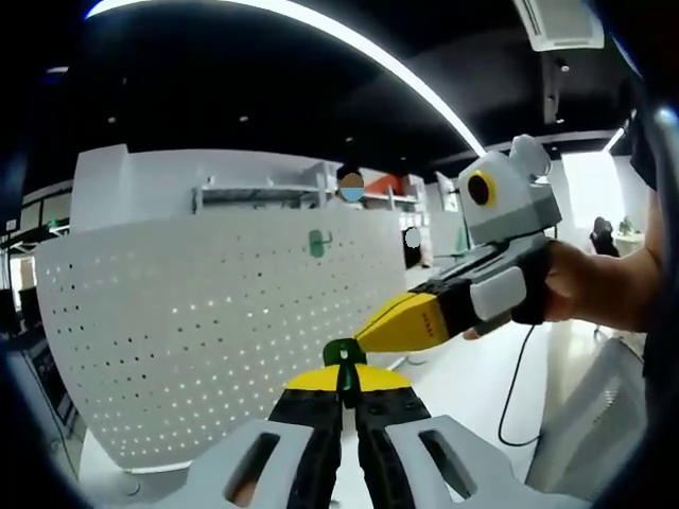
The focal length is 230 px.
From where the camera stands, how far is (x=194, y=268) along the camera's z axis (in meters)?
0.24

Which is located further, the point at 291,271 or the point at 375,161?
the point at 375,161

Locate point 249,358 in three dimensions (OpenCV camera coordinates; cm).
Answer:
(-13.4, 14.2, 28.1)

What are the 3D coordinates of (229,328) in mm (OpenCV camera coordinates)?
(-153, 92, 266)

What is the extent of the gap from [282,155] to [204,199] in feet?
4.63

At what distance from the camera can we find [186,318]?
22.8cm

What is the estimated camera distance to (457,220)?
4.47 meters

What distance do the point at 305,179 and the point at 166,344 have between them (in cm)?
316.0

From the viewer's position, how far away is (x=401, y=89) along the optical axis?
6.993ft

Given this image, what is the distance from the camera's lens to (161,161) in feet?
6.19

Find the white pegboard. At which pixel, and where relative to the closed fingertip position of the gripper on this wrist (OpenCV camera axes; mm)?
[201,318], offset (-180, 25, 117)

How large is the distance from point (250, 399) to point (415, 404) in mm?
310

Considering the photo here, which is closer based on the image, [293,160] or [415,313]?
[415,313]

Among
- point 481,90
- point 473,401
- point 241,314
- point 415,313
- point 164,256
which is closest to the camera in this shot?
point 415,313

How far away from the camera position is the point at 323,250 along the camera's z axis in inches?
14.69

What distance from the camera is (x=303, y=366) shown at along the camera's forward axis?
33.8cm

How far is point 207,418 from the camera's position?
0.726 ft

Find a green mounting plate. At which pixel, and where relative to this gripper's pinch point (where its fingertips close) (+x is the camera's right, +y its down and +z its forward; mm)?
[318, 244], offset (-38, -76, 244)

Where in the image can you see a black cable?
(512, 383)

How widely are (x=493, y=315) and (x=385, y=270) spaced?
386mm
